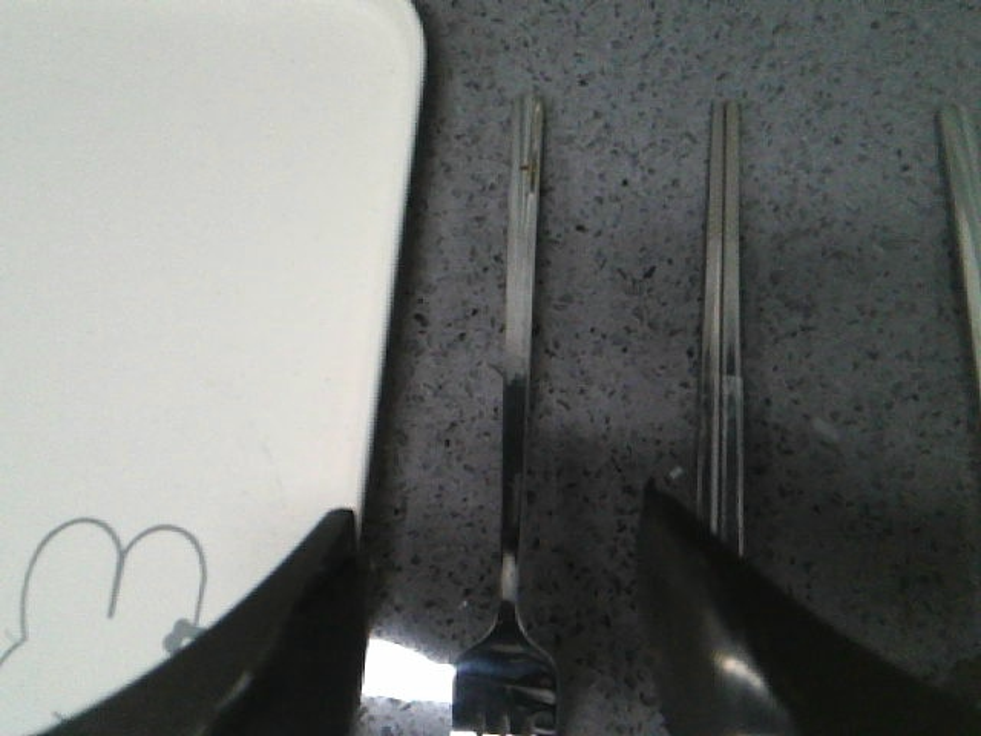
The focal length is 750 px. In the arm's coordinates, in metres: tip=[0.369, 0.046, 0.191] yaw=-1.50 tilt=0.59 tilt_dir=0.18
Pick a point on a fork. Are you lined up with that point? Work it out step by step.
Fork: at (506, 683)
Going straight down, the gripper lands at: (525, 546)
Error right in the image ≈ -0.004 m
Error up in the image ≈ -0.029 m
Image right, in the arm's axes = (cos(yaw), sin(yaw)) = (cos(-1.50), sin(-1.50)) = (0.071, -0.997)
Image up, in the arm's axes = (-sin(yaw), cos(yaw)) = (0.997, 0.071)
Move = error right * image right + error up * image up = -0.004 * (0.071, -0.997) + (-0.029) * (0.997, 0.071) = (-0.029, 0.002) m
Goal = tip + move = (0.369, 0.046) + (-0.029, 0.002) = (0.340, 0.048) m
Distance to move = sqrt((-0.029)^2 + 0.002^2) = 0.029 m
Lined up (within 0.02 m)? 0.029 >= 0.02, so no
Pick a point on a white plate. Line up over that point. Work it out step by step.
White plate: at (206, 154)
Going straight down, the gripper lands at: (525, 546)
Error right in the image ≈ -0.086 m
Error up in the image ≈ 0.107 m
Image right, in the arm's axes = (cos(yaw), sin(yaw)) = (cos(-1.50), sin(-1.50)) = (0.071, -0.997)
Image up, in the arm's axes = (-sin(yaw), cos(yaw)) = (0.997, 0.071)
Move = error right * image right + error up * image up = -0.086 * (0.071, -0.997) + 0.107 * (0.997, 0.071) = (0.101, 0.093) m
Goal = tip + move = (0.369, 0.046) + (0.101, 0.093) = (0.470, 0.139) m
Distance to move = sqrt(0.101^2 + 0.093^2) = 0.137 m
Lined up to begin with (within 0.02 m)? 0.137 >= 0.02, so no
